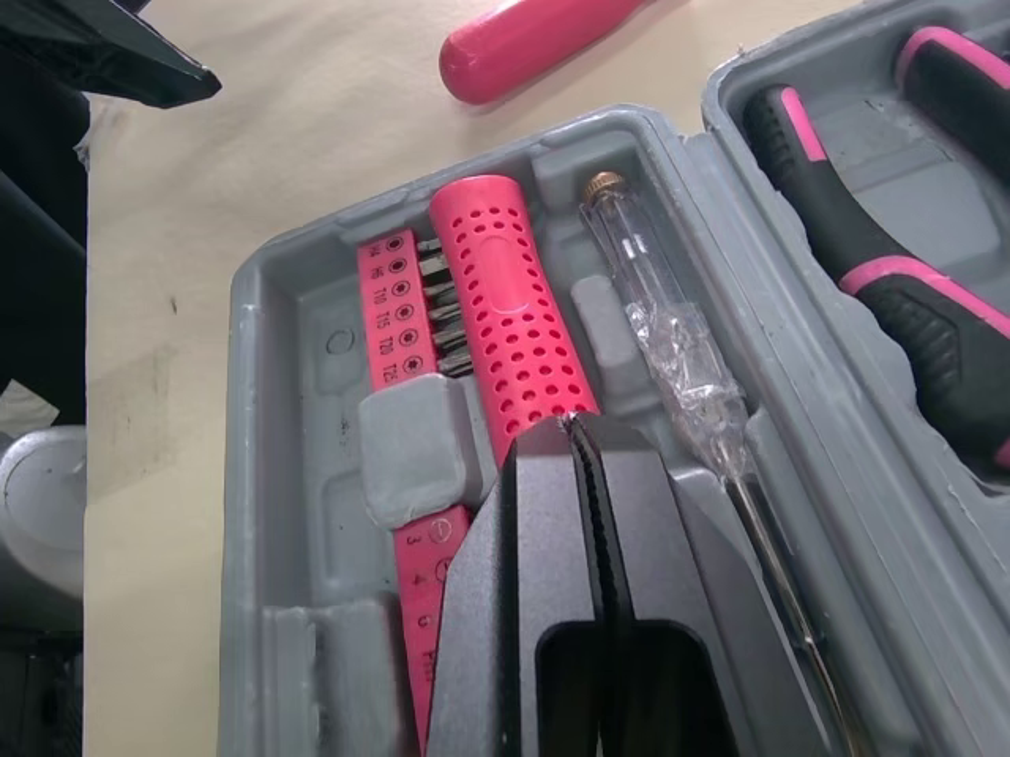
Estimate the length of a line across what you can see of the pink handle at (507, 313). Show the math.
Real size: about 2.0 cm
Edge pixels: (464, 326), (554, 301)
Size in pixels = sqrt((554 - 464)^2 + (326 - 301)^2) = 93 px
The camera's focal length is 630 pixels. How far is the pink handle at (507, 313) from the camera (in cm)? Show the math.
Depth = focal length * real size / size in pixels = 630 * 2.0 / 93 = 13.5 cm
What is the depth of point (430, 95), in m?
0.213
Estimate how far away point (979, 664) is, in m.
0.086
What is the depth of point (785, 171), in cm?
13.5
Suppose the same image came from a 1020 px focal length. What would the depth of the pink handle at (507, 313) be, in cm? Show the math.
Depth = focal length * real size / size in pixels = 1020 * 2.0 / 93 = 21.9 cm
